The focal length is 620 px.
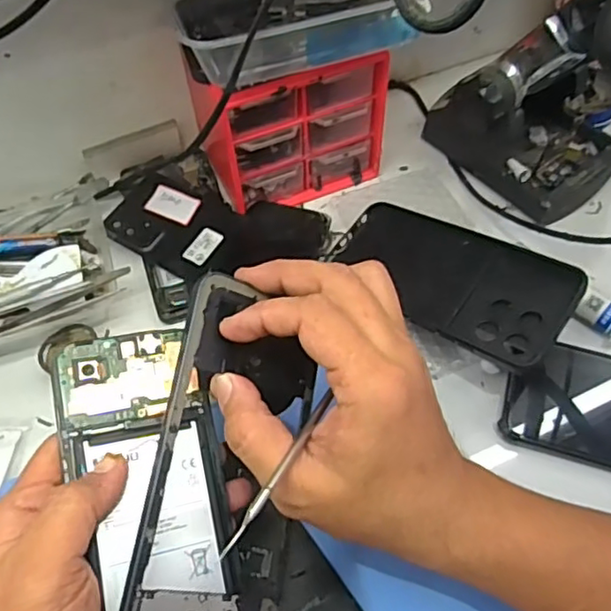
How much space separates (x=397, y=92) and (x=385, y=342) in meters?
0.368

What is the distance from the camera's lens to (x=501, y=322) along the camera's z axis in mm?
396

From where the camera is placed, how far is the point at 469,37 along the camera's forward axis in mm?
574

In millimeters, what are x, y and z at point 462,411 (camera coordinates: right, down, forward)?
(104, 70, 411)

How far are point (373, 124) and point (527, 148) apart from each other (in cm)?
13.7

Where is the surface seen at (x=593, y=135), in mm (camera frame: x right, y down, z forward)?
(237, -139, 510)

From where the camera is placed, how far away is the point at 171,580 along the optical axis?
0.289m

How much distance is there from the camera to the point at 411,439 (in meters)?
0.265

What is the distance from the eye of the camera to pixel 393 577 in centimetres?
35.2

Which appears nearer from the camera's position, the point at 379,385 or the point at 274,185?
the point at 379,385

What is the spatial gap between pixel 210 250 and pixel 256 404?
0.687ft

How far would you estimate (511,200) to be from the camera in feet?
1.636

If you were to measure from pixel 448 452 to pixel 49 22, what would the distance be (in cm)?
37.1

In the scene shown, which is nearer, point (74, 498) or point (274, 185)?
point (74, 498)

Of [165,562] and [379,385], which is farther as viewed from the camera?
[165,562]

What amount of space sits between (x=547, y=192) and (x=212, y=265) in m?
0.266

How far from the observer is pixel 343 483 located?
10.47 inches

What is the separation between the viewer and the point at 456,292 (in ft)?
1.368

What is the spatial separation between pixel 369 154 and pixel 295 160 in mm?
70

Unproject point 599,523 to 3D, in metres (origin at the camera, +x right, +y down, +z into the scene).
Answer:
(0.143, 0.105, 0.301)

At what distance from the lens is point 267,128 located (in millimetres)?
441

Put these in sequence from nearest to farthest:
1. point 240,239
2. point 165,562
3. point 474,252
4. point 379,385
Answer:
point 379,385
point 165,562
point 474,252
point 240,239

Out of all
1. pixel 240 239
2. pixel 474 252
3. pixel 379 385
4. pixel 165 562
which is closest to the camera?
pixel 379 385
